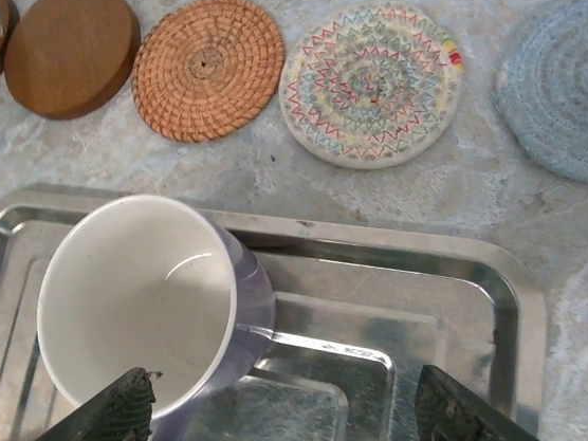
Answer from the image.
Question: Identify which of the metal tray located at (x=378, y=304) and the blue-grey coaster located at (x=551, y=95) is farther from the gripper's fingertips.
(A) the metal tray
(B) the blue-grey coaster
Answer: B

Question: Across the image, toward the pale multicoloured coaster located at (x=370, y=81), which way does the blue-grey coaster located at (x=551, y=95) need to go? Left or right?
(A) right
(B) left
Answer: B

Question: in the photo, does the pale multicoloured coaster located at (x=370, y=81) have to go down or up to get to the metal tray located at (x=378, y=304)?
(A) up
(B) down
Answer: B

